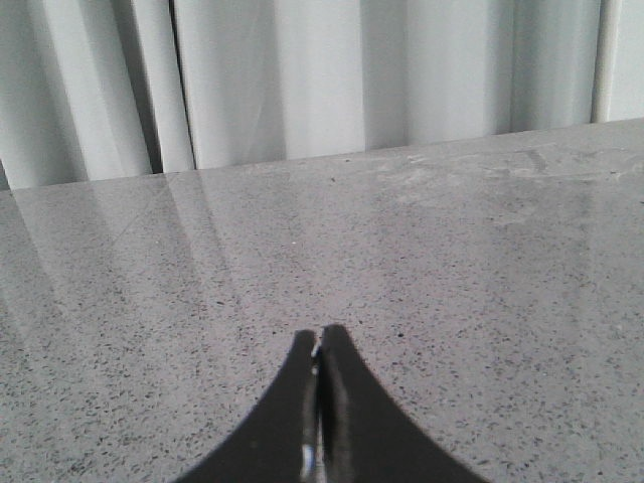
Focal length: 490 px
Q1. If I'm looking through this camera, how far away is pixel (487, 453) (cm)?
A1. about 20.3 centimetres

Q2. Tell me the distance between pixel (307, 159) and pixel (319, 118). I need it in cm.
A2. about 5.7 centimetres

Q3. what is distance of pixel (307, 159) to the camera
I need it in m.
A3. about 0.663 metres

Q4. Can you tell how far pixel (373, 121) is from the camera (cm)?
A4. about 66.3 centimetres

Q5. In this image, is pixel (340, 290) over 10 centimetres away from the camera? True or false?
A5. true

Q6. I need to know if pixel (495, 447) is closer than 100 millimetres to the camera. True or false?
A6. false

